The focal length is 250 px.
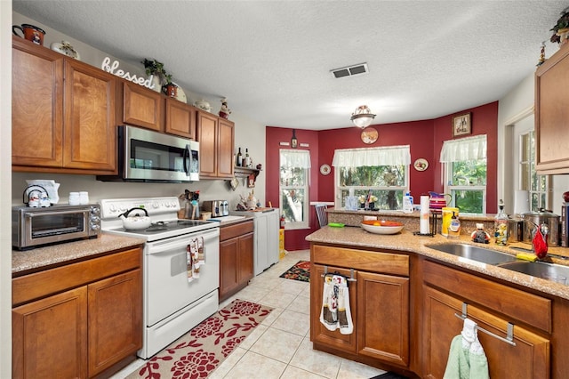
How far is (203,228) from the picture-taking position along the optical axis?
2.41 metres

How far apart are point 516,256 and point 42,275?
8.75 ft

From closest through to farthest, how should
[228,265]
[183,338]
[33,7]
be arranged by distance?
[33,7]
[183,338]
[228,265]

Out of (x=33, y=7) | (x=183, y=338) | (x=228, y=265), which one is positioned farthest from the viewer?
(x=228, y=265)

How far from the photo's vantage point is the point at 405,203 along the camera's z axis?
244 centimetres

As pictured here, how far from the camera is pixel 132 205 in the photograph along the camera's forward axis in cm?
238

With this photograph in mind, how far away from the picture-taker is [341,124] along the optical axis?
4812 millimetres

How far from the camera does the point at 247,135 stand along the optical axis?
4.30 metres

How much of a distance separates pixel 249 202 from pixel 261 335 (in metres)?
2.09

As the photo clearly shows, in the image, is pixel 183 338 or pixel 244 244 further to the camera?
pixel 244 244

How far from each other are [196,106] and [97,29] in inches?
46.4

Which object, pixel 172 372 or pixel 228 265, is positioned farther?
pixel 228 265

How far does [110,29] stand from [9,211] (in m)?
1.50

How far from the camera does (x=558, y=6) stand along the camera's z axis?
5.25ft

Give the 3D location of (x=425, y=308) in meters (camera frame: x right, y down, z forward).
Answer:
(0.90, 0.76, 1.58)

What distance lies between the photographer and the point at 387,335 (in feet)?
5.64

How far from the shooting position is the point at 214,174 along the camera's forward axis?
3.13 m

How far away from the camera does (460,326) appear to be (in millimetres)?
1382

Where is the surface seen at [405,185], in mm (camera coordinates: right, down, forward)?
(2268, -75, 4656)

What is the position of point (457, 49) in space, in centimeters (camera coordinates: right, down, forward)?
(146, -118, 211)

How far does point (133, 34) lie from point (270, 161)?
3.14 meters

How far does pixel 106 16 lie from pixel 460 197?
4.90m

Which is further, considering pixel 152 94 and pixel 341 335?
pixel 152 94
